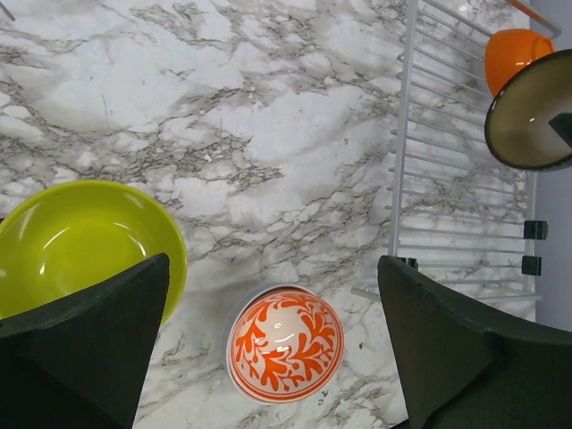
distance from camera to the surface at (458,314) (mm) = 84
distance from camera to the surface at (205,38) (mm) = 363
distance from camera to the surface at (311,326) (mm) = 381
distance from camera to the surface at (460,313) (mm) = 84
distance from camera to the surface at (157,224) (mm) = 258
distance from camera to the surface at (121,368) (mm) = 106
